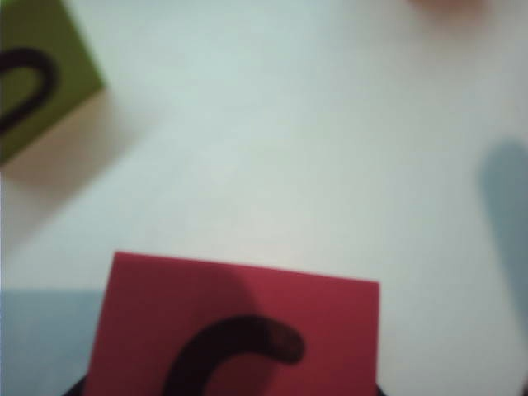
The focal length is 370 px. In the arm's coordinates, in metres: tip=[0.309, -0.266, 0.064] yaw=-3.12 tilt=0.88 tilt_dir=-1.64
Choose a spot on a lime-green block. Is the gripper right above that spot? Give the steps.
Lime-green block: pixel (48, 70)
Spot straight below the gripper: (234, 349)
Error right in the image ≈ -0.062 m
Error up in the image ≈ 0.078 m
Image right, in the arm's axes = (cos(yaw), sin(yaw)) = (cos(-3.12), sin(-3.12)) = (-1.000, -0.022)
Image up, in the arm's axes = (-sin(yaw), cos(yaw)) = (0.022, -1.000)
Move = error right · image right + error up · image up = -0.062 · (-1.000, -0.022) + 0.078 · (0.022, -1.000) = (0.064, -0.077) m
Goal = tip + move = (0.309, -0.266) + (0.064, -0.077) = (0.373, -0.343) m
Distance to move = √(0.064² + (-0.077)²) = 0.100 m
Lined up (within 0.02 m)? 0.100 ≥ 0.02, so no
